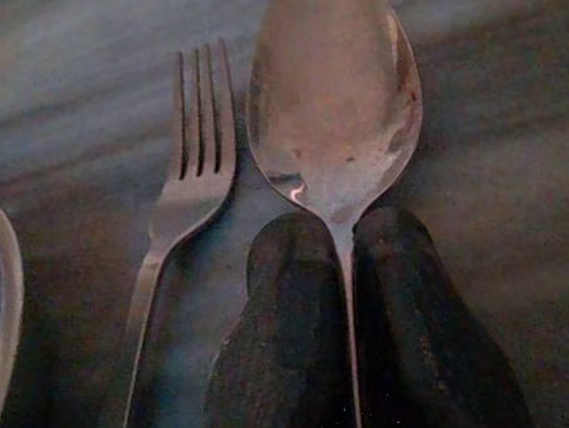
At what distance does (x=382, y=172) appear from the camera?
11.2 cm

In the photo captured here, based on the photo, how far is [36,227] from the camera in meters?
0.152

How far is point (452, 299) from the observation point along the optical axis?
0.251 feet

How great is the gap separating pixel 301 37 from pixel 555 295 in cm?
8.0

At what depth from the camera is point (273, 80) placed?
0.123m

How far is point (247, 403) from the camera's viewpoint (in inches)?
2.29

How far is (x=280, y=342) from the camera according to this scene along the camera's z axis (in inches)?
2.50

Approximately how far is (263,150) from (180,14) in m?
0.094

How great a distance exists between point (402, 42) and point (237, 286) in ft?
0.223

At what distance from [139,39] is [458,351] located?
16.6 cm

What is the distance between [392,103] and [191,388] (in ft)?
0.242

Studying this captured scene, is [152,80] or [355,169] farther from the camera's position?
[152,80]

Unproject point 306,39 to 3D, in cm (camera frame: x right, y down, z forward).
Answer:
(0.5, -4.2, 12.2)

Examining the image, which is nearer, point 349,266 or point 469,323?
point 469,323

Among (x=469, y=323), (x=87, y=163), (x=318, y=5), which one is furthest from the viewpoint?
(x=87, y=163)

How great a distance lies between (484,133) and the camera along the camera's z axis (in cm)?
10.5

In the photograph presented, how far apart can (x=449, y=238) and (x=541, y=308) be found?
0.78 inches

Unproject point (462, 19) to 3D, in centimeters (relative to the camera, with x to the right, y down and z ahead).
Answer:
(4.2, -4.6, 11.9)

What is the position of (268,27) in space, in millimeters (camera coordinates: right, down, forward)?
(-4, -47, 128)

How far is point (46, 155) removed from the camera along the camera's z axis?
17.3 centimetres

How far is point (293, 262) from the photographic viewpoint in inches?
3.16

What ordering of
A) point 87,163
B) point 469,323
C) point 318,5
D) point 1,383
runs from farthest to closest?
point 87,163
point 318,5
point 1,383
point 469,323

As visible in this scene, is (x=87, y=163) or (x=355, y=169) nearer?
(x=355, y=169)
